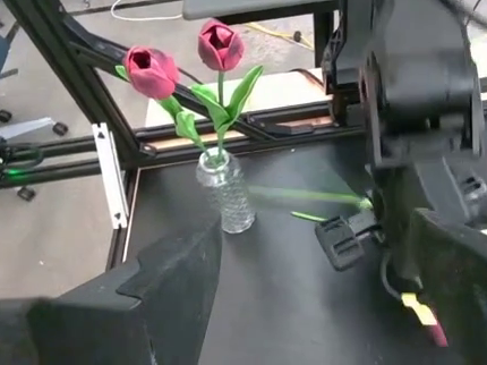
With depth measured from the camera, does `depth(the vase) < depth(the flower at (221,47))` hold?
no

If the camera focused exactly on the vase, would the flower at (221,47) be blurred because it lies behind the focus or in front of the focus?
in front of the focus

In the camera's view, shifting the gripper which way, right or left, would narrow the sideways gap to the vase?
left

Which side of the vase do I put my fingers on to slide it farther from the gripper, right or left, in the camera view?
right

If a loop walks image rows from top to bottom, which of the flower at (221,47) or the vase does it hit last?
the vase

